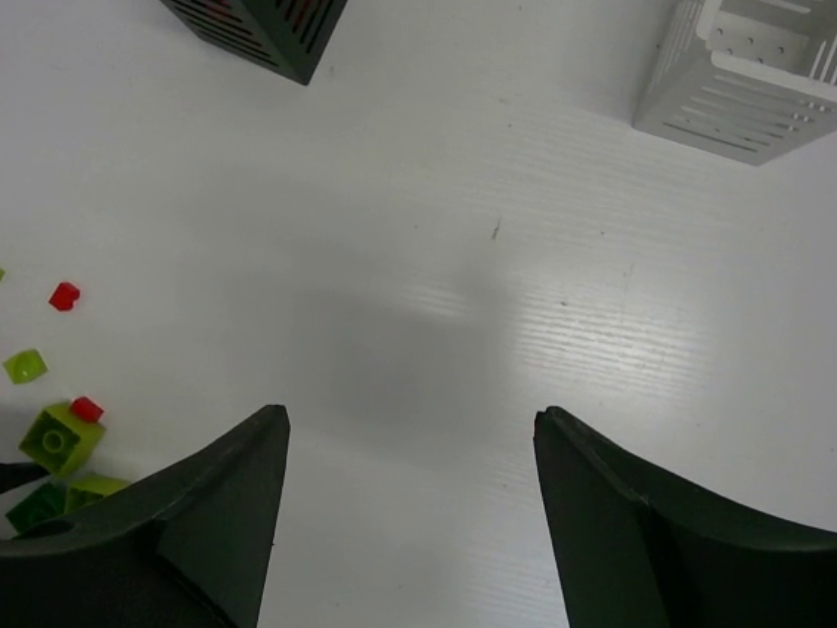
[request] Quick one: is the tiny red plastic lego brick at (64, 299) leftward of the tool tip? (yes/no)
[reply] yes
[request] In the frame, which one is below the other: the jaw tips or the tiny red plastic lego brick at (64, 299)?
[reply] the jaw tips
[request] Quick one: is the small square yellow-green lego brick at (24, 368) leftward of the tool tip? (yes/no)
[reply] yes
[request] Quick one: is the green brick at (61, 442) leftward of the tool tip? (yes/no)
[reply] yes
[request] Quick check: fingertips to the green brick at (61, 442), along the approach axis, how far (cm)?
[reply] 9.9
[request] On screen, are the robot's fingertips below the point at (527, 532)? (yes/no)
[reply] no
